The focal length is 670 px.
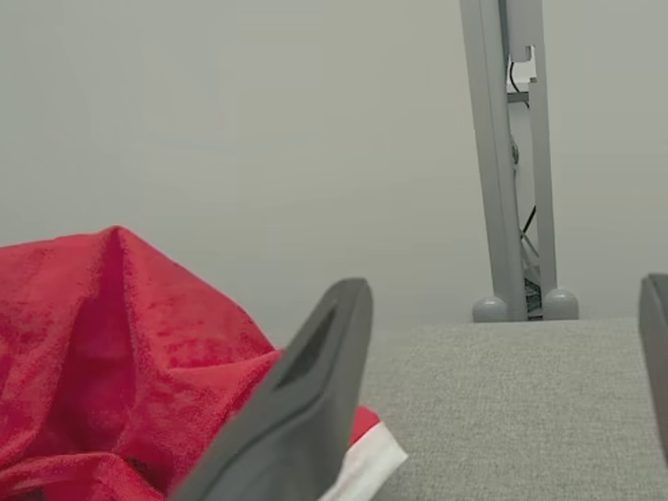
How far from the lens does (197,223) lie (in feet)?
2.511

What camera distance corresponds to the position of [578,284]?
26.88 inches

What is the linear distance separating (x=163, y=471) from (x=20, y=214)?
25.15 inches

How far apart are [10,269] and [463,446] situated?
0.191 metres

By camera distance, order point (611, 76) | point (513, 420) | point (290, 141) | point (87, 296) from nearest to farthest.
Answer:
point (87, 296) → point (513, 420) → point (611, 76) → point (290, 141)

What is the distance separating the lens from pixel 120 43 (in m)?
0.710

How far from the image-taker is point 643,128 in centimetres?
60.0

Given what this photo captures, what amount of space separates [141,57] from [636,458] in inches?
24.00

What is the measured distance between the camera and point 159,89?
0.718m

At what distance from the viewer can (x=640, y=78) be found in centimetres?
58.3

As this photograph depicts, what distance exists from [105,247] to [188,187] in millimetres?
482

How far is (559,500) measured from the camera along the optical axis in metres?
0.256

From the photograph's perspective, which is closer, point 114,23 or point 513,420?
point 513,420

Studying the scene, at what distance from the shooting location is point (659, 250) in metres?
0.639

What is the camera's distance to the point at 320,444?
8.5 centimetres

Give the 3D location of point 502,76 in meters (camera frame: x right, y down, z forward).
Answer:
(0.160, -0.169, 0.625)

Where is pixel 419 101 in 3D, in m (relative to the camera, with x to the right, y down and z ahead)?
(0.082, -0.146, 0.649)

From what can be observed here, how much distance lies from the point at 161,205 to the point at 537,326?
0.480 metres

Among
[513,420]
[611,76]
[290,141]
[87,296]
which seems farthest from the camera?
[290,141]

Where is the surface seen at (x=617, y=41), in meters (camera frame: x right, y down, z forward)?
(0.260, -0.197, 0.578)

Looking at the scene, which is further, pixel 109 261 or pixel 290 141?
pixel 290 141

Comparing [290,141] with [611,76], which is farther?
[290,141]

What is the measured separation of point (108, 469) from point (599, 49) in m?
0.529
